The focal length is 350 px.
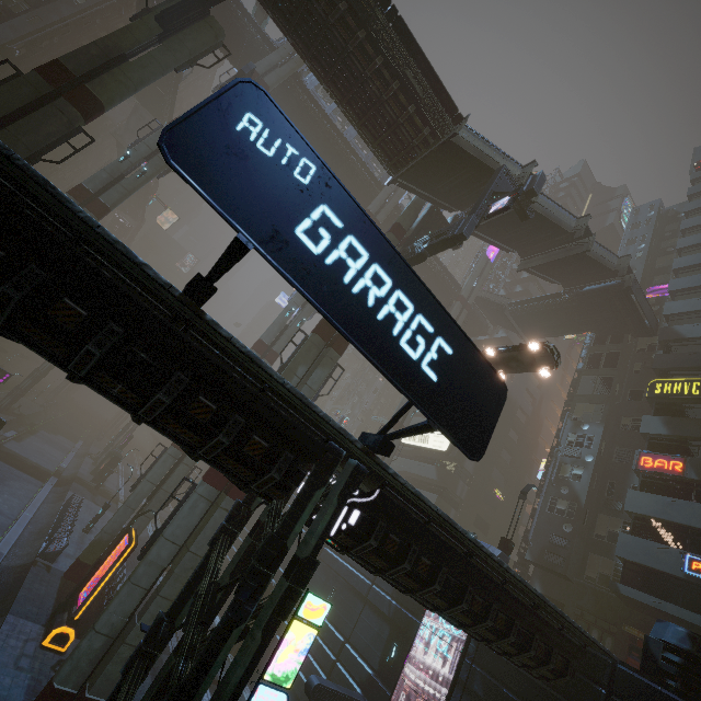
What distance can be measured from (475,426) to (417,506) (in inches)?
148

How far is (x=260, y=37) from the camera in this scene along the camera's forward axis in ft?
108

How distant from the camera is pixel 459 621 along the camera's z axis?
10.8 metres

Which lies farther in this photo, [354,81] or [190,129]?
[354,81]

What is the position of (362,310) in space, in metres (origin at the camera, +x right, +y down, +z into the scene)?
(0.20, -0.68, 5.96)

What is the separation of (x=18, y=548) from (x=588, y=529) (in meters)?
39.8

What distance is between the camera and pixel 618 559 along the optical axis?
24.1 metres

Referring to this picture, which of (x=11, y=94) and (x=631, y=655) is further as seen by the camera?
(x=631, y=655)

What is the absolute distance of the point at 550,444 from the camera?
4925 centimetres

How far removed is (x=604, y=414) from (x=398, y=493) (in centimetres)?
2858

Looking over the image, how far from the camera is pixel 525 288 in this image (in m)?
50.1

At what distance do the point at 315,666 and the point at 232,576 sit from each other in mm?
16089

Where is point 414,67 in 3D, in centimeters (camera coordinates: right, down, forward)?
(315, -1392, 1723)

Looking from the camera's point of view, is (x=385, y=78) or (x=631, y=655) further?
(x=631, y=655)

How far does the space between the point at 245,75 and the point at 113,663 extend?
34.3 m

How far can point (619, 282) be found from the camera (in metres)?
29.8

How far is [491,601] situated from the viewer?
11188 mm

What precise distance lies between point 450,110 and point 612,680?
24.9 meters

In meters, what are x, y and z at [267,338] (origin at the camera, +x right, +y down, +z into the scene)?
(-6.84, -0.95, 28.98)

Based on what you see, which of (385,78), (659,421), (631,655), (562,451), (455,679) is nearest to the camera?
(455,679)

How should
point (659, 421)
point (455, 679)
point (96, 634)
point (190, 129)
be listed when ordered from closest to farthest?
point (190, 129)
point (96, 634)
point (455, 679)
point (659, 421)

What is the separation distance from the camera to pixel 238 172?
16.3ft

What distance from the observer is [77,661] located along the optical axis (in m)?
12.8
